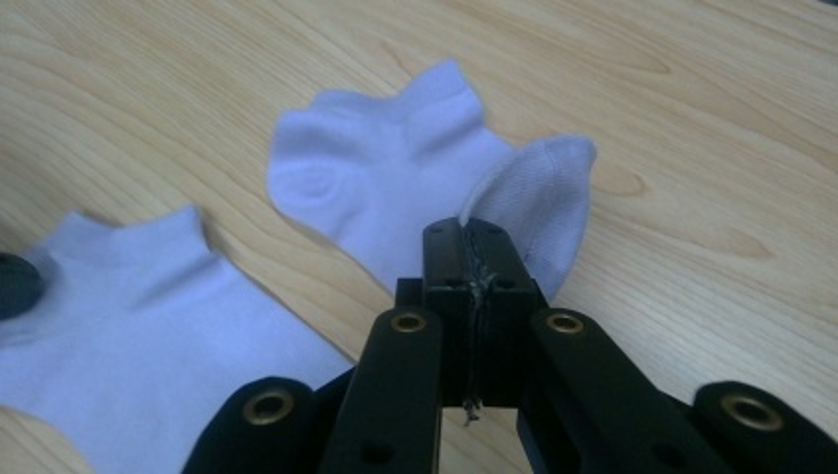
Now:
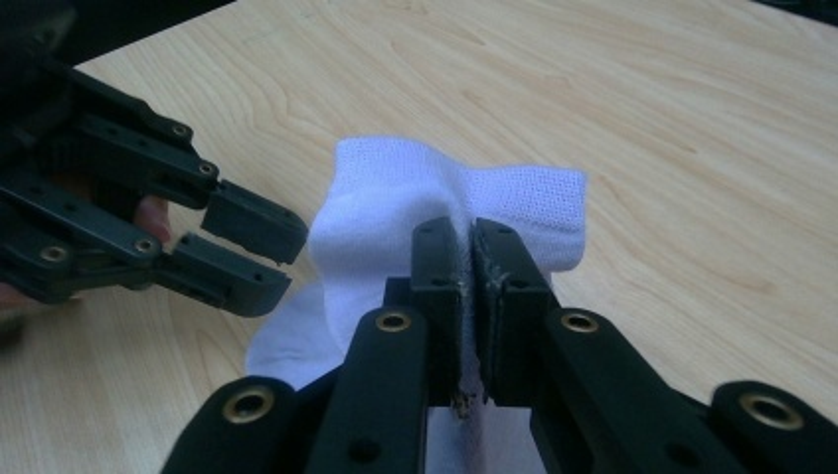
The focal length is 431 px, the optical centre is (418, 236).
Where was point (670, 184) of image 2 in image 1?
[459, 38]
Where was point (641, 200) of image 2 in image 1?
[426, 63]
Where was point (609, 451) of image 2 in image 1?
on the gripper
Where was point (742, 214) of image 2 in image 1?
[532, 59]
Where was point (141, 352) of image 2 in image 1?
out of view
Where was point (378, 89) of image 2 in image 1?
out of view
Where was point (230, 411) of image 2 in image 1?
on the gripper
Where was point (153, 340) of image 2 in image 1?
out of view
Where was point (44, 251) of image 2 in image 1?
out of view
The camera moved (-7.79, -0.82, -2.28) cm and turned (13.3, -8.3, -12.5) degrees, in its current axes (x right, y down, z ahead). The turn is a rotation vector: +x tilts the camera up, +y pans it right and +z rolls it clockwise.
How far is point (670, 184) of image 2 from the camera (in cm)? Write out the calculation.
Same point in image 1: (459, 38)
Lens distortion: small
With the camera's turn undone = (459, 38) rotated by (-13.3, 8.3, 12.5) degrees = (548, 164)
Disparity in x = 548 - 670 = -122 px
Pixels from centre = 548 - 418 = 130 px
Depth = (focal length × move right - pixels from centre × move ahead) / disparity = (431 × (-7.79) - 130 × (-2.28)) / (-122) = (-3357.49 - (-296.4)) / (-122) = -3061.09 / (-122) = 25.1 cm
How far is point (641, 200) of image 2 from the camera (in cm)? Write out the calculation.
Same point in image 1: (426, 63)
Lens distortion: small
With the camera's turn undone = (426, 63) rotated by (-13.3, 8.3, 12.5) degrees = (512, 181)
Disparity in x = 512 - 641 = -129 px
Pixels from centre = 512 - 418 = 94 px
Depth = (focal length × move right - pixels from centre × move ahead) / disparity = (431 × (-7.79) - 94 × (-2.28)) / (-129) = (-3357.49 - (-214.32)) / (-129) = -3143.17 / (-129) = 24.4 cm
